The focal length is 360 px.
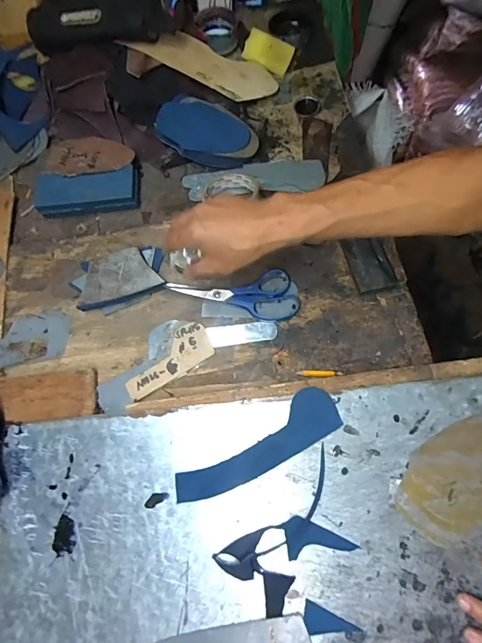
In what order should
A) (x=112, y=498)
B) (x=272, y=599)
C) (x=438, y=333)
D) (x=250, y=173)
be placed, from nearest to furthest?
(x=272, y=599)
(x=112, y=498)
(x=250, y=173)
(x=438, y=333)

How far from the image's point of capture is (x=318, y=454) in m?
0.410

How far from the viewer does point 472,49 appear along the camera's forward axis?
4.532 ft

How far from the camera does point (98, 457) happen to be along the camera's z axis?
1.408 ft

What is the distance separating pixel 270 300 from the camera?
491 mm

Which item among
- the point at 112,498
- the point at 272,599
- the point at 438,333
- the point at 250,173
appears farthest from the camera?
the point at 438,333

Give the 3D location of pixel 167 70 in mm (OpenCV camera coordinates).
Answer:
(-119, -408, 590)

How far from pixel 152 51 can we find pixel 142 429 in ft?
1.939

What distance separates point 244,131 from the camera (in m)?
0.592

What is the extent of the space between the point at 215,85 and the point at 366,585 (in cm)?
71.9

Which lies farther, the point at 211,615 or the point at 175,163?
the point at 175,163

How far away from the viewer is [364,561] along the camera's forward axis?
377 mm

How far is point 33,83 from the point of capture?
0.645 m

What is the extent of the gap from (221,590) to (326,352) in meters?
0.290

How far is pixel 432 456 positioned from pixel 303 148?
488 mm

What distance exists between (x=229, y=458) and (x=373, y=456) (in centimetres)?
16.2

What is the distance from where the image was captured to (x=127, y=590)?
0.388m

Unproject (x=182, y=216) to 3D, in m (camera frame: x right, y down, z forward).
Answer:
(-0.065, -0.116, 0.402)

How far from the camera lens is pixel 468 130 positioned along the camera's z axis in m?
1.301

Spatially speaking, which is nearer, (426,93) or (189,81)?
(189,81)

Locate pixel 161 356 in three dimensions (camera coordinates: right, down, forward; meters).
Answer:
(-0.106, 0.046, 0.482)

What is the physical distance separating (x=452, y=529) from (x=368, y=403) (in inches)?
5.76
